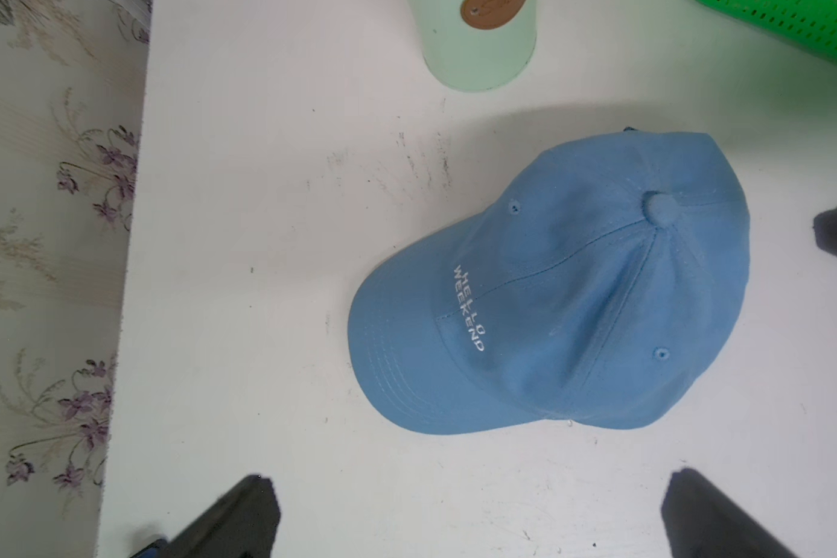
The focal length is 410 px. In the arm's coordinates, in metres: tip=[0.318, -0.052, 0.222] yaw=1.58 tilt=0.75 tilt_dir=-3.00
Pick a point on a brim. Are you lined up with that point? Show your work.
Brim: at (413, 382)
Where the gripper would land, going straight down: (507, 420)
Error right in the picture ≈ -0.062 m
Error up in the picture ≈ 0.024 m
Picture right, in the arm's axes = (cos(yaw), sin(yaw)) = (cos(1.58), sin(1.58)) = (-0.009, 1.000)
Picture up, in the arm's axes = (-sin(yaw), cos(yaw)) = (-1.000, -0.009)
Move = error right × picture right + error up × picture up = -0.062 × (-0.009, 1.000) + 0.024 × (-1.000, -0.009) = (-0.023, -0.062) m
Target = tip + move = (0.318, -0.052) + (-0.023, -0.062) = (0.295, -0.114) m
Distance to move = √((-0.023)² + (-0.062)²) = 0.066 m
Lined up (within 0.02 m)? 0.066 ≥ 0.02, so no
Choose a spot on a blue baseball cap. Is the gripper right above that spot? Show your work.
Blue baseball cap: at (562, 306)
Where the gripper would land, going straight down: (507, 420)
Error right in the picture ≈ 0.033 m
Error up in the picture ≈ 0.057 m
Picture right, in the arm's axes = (cos(yaw), sin(yaw)) = (cos(1.58), sin(1.58)) = (-0.009, 1.000)
Picture up, in the arm's axes = (-sin(yaw), cos(yaw)) = (-1.000, -0.009)
Move = error right × picture right + error up × picture up = 0.033 × (-0.009, 1.000) + 0.057 × (-1.000, -0.009) = (-0.057, 0.032) m
Target = tip + move = (0.318, -0.052) + (-0.057, 0.032) = (0.261, -0.020) m
Distance to move = √((-0.057)² + 0.032²) = 0.065 m
Lined up (within 0.02 m)? 0.065 ≥ 0.02, so no
